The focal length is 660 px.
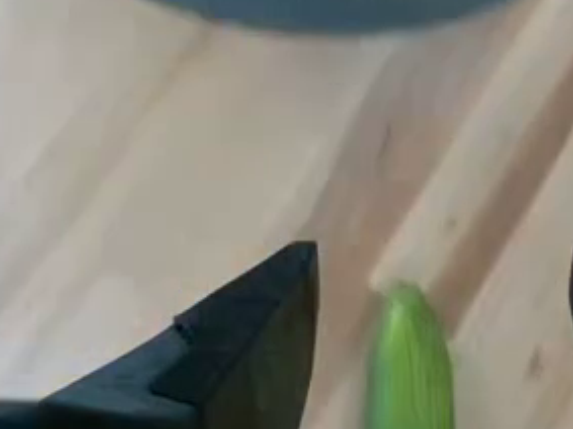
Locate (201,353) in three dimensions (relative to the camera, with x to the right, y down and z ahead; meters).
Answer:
(-0.008, 0.014, 0.072)

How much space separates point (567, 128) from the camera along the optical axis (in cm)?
27.5

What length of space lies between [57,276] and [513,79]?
20.1 cm

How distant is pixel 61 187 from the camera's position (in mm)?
265

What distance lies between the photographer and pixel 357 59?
27.1 cm

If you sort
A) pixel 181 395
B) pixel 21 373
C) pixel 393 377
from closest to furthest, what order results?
1. pixel 181 395
2. pixel 393 377
3. pixel 21 373

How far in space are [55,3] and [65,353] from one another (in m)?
0.134

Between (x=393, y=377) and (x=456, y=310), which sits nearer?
(x=393, y=377)

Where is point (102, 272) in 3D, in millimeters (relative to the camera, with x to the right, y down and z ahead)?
(-68, 21, 265)

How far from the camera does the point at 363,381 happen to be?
0.881 feet

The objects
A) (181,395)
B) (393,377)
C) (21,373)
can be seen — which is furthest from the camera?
(21,373)

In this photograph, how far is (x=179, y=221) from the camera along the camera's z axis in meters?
0.267

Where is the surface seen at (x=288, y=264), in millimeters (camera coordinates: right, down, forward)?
(1, 7, 98)

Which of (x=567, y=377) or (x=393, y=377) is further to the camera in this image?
(x=567, y=377)

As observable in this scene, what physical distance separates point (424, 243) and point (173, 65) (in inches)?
4.91

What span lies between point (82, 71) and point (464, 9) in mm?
159

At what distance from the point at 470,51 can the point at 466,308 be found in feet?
0.363

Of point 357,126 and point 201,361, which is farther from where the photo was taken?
point 357,126

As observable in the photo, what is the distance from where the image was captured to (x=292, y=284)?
3.53 inches

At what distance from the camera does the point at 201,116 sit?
0.268 m

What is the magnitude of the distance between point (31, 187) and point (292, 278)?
0.198 metres

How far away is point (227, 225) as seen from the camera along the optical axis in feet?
0.879

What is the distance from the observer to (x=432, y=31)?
0.895 feet
